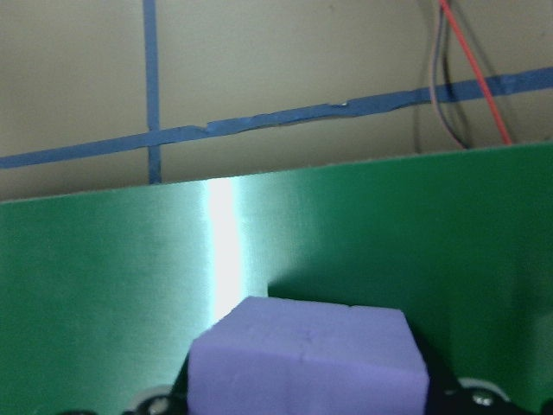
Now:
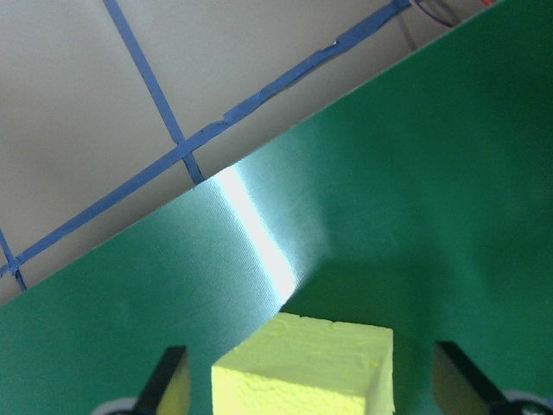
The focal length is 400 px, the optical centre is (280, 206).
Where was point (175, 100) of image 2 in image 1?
[167, 87]
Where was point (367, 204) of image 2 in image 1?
[301, 285]
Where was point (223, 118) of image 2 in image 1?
[206, 125]
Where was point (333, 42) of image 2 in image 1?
[343, 103]
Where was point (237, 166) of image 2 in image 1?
[187, 184]
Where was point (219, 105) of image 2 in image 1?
[208, 112]
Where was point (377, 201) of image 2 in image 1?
[311, 287]
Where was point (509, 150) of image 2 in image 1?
[464, 296]
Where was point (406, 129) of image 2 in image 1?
[371, 226]
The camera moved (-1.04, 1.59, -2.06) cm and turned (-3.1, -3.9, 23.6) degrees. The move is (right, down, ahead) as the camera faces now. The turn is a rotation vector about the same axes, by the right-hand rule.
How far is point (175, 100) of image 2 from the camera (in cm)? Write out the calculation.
Same point in image 1: (167, 87)
Lens distortion: small
With the camera's turn undone = (167, 87) rotated by (3.1, 3.9, -23.6) degrees = (152, 116)
Parallax in x = 152 - 175 = -23 px
Pixels from centre = 152 - 280 = -128 px
Depth = (focal length · move right - pixels from centre · move ahead) / parallax = (400 · (-1.04) - (-128) · (-2.06)) / (-23) = (-416 - 263.68) / (-23) = -679.68 / (-23) = 29.6 cm
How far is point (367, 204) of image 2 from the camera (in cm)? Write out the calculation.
Same point in image 1: (301, 285)
Lens distortion: small
With the camera's turn undone = (301, 285) rotated by (3.1, 3.9, -23.6) degrees = (353, 243)
Parallax in y = 243 - 204 = 39 px
Pixels from centre = 243 - 206 = 37 px
Depth = (focal length · move down - pixels from centre · move ahead) / parallax = (400 · 1.59 - 37 · (-2.06)) / 39 = (636 - (-76.22)) / 39 = 712.22 / 39 = 18.3 cm
